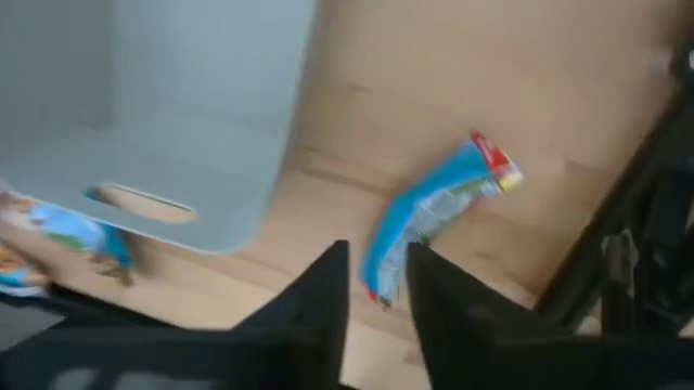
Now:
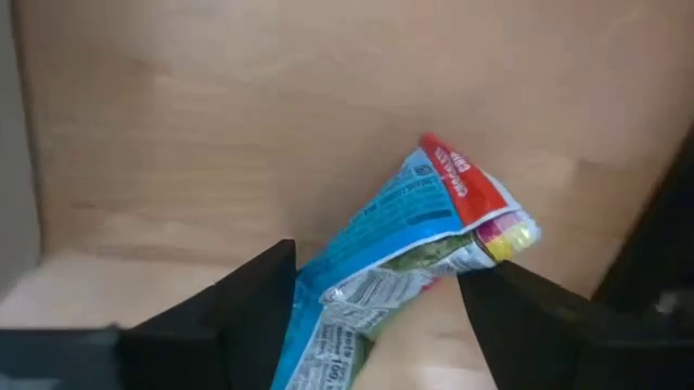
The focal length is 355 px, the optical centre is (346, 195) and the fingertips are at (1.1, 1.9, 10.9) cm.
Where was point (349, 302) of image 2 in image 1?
[428, 210]
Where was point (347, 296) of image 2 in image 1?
[427, 206]
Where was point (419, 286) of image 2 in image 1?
[464, 205]
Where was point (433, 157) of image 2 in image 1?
[475, 141]
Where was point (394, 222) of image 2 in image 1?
[455, 169]
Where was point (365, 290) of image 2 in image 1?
[437, 204]
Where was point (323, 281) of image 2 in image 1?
[416, 195]
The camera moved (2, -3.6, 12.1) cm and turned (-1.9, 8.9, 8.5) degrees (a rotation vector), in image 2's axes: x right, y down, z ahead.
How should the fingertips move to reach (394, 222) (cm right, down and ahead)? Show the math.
Same point in image 1: (455, 169)
Lens distortion: small
Corrected for the turn = (455, 169) rotated by (1.9, -8.9, -8.5) degrees = (392, 147)
Disparity in y = 147 - 222 = -75 px
Pixels from centre = 147 - 195 = -48 px
Depth = (focal length * move down - pixels from centre * move ahead) / disparity = (355 * (-3.6) - (-48) * 12.1) / (-75) = (-1278 - (-580.8)) / (-75) = -697.2 / (-75) = 9.3 cm
Right of the camera = (x - centre x) * depth / focal length = (394 - 346) * 9.3 / 355 = 1.3 cm
Down from the camera = (y - centre y) * depth / focal length = (222 - 195) * 9.3 / 355 = 0.7 cm
Offset = (right, down, depth) - fingertips = (1.3, 0.7, 9.3) - (1.1, 1.9, 10.9) = (0.2, -1.2, -1.6) cm
If I closed now, would that point be between the fingertips? maybe
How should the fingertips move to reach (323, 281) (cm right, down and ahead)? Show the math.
Same point in image 1: (416, 195)
Lens distortion: small
Corrected for the turn = (416, 195) rotated by (1.9, -8.9, -8.5) degrees = (359, 177)
Disparity in y = 177 - 281 = -104 px
Pixels from centre = 177 - 195 = -18 px
Depth = (focal length * move down - pixels from centre * move ahead) / disparity = (355 * (-3.6) - (-18) * 12.1) / (-104) = (-1278 - (-217.8)) / (-104) = -1060.2 / (-104) = 10.2 cm
Right of the camera = (x - centre x) * depth / focal length = (323 - 346) * 10.2 / 355 = -0.7 cm
Down from the camera = (y - centre y) * depth / focal length = (281 - 195) * 10.2 / 355 = 2.5 cm
Offset = (right, down, depth) - fingertips = (-0.7, 2.5, 10.2) - (1.1, 1.9, 10.9) = (-1.8, 0.6, -0.7) cm
If I closed now, would that point be between the fingertips? yes
